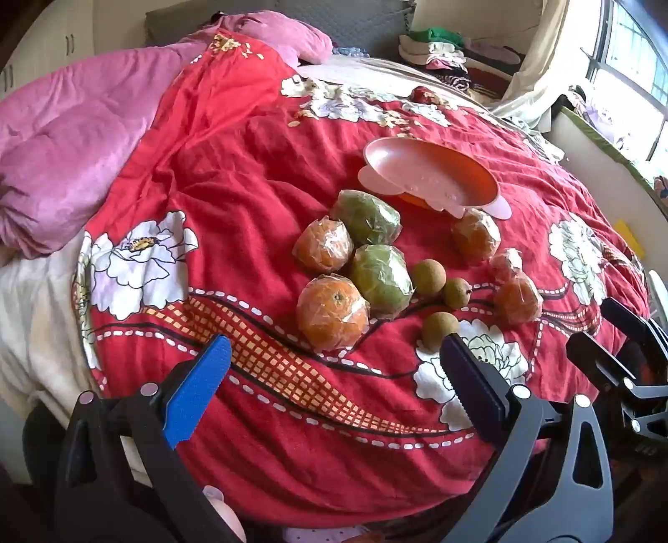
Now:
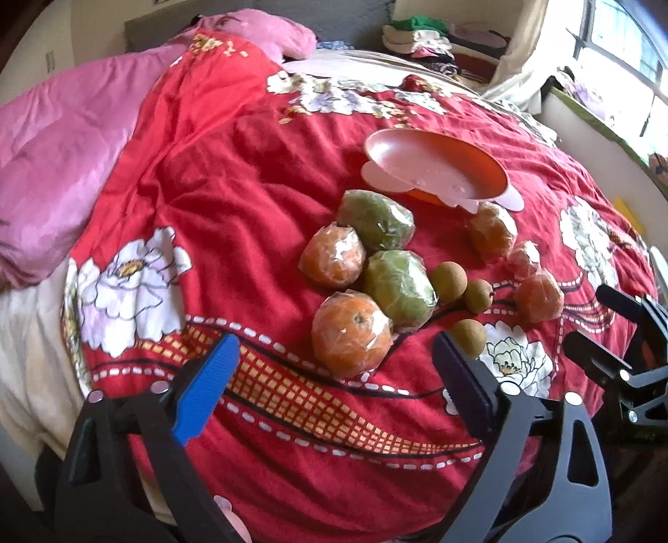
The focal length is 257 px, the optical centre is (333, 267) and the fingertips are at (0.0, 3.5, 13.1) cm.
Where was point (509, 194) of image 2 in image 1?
[498, 203]
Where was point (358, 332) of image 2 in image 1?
[335, 307]
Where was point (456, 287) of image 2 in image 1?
[435, 282]
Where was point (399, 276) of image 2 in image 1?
[379, 265]
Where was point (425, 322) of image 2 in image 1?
[402, 311]
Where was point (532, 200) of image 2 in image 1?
[523, 211]
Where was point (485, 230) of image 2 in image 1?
[468, 233]
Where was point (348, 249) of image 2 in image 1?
[337, 240]
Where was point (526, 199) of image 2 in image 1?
[516, 209]
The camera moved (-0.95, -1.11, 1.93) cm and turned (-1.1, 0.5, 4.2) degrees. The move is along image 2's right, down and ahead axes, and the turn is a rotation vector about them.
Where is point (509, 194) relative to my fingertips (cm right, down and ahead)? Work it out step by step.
Same point in image 1: (498, 203)
Lens distortion: too large to triangulate
Estimated depth ≈ 19.7 cm
Right of the camera ≈ 16.8 cm
Down from the camera ≈ -7.0 cm
Offset = (right, down, depth) - fingertips = (16.8, -7.0, 19.7) - (0.0, 3.5, 13.1) = (16.8, -10.5, 6.6) cm
If I closed now, would that point be between the fingertips? no
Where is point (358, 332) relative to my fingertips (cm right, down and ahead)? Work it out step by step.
Same point in image 1: (335, 307)
Lens distortion: small
With the camera's turn undone = (335, 307) rotated by (1.1, -0.5, -4.2) degrees = (335, 302)
Parallax in y = 302 - 332 = -30 px
Pixels from centre = 302 - 267 = 35 px
Depth = (focal length * move down - pixels from centre * move ahead) / parallax = (257 * (-1.11) - 35 * 1.93) / (-30) = (-285.27 - 67.55) / (-30) = -352.82 / (-30) = 11.8 cm
Right of the camera = (x - centre x) * depth / focal length = (358 - 333) * 11.8 / 257 = 1.1 cm
Down from the camera = (y - centre y) * depth / focal length = (332 - 267) * 11.8 / 257 = 3.0 cm
Offset = (right, down, depth) - fingertips = (1.1, 3.0, 11.8) - (0.0, 3.5, 13.1) = (1.1, -0.5, -1.3) cm
If I closed now, would that point be between the fingertips? yes
